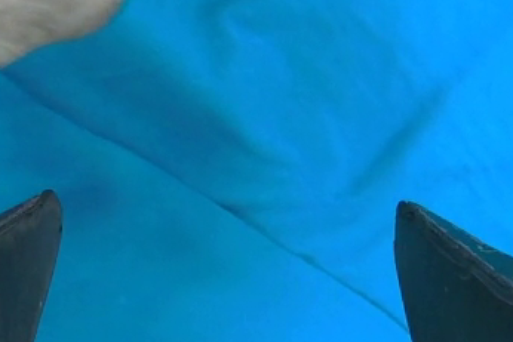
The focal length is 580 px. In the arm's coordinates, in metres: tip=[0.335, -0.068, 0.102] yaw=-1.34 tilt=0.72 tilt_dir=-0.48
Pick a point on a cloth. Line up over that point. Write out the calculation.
Cloth: pixel (377, 28)
Going straight down, the gripper lands at: (122, 118)
Error right in the image ≈ 0.118 m
Error up in the image ≈ 0.026 m
Image right, in the arm's axes = (cos(yaw), sin(yaw)) = (cos(-1.34), sin(-1.34)) = (0.229, -0.973)
Image up, in the arm's axes = (-sin(yaw), cos(yaw)) = (0.973, 0.229)
Move = error right × image right + error up × image up = 0.118 × (0.229, -0.973) + 0.026 × (0.973, 0.229) = (0.052, -0.109) m
Goal = tip + move = (0.335, -0.068) + (0.052, -0.109) = (0.387, -0.177) m
Length of the move = √(0.052² + (-0.109)²) = 0.121 m
Already lined up (within 0.02 m)? 0.121 ≥ 0.02, so no
